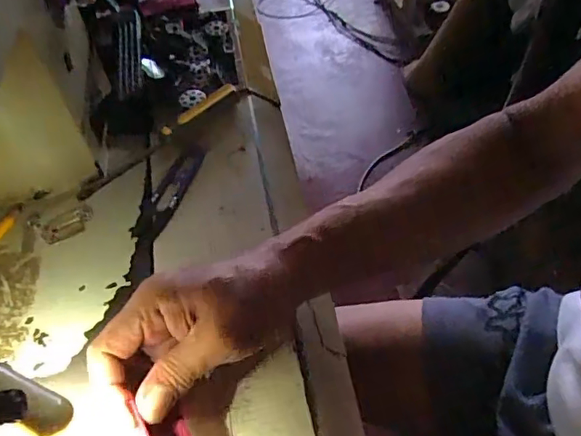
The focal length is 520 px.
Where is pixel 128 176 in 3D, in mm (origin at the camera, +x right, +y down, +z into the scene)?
(-135, -35, 434)

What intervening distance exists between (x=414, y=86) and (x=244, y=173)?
122.4 cm

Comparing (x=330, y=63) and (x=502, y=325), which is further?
(x=330, y=63)

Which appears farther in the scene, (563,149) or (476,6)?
(476,6)

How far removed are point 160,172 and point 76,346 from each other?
0.155 metres

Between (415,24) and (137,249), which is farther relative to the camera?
(415,24)

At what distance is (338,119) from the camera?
65.60 inches

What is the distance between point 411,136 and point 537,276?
855 millimetres

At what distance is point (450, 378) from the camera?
1.749 feet

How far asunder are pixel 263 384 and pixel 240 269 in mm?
83

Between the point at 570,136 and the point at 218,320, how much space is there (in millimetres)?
267

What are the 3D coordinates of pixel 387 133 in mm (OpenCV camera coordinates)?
(316, -276, 1694)

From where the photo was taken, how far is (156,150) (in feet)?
1.443

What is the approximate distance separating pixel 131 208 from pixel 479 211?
0.883 ft

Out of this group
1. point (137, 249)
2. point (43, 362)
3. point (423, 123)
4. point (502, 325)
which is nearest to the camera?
point (43, 362)

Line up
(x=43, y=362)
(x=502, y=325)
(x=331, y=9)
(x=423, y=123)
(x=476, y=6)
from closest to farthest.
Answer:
(x=43, y=362), (x=502, y=325), (x=476, y=6), (x=423, y=123), (x=331, y=9)

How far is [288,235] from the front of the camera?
0.331 metres

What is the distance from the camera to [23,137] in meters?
0.402

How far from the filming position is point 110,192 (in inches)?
16.65

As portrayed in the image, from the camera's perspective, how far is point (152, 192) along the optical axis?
425 millimetres

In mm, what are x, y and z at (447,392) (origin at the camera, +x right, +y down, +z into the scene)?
(162, 180, 537)

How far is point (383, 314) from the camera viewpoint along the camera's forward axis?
557 mm

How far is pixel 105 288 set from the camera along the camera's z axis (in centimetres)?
37.5
